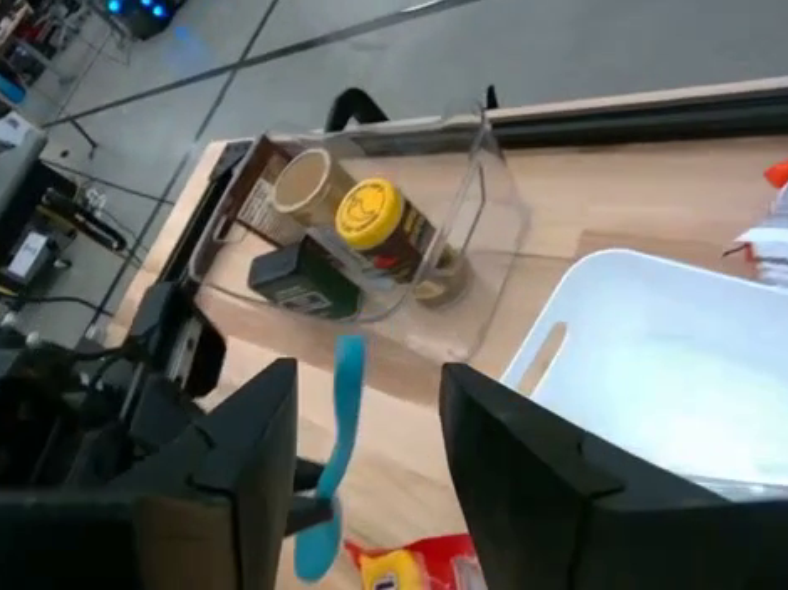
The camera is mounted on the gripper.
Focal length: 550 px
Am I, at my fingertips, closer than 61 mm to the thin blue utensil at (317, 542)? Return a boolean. False
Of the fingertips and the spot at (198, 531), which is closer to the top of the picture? The fingertips
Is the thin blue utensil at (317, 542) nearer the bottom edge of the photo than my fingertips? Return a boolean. True
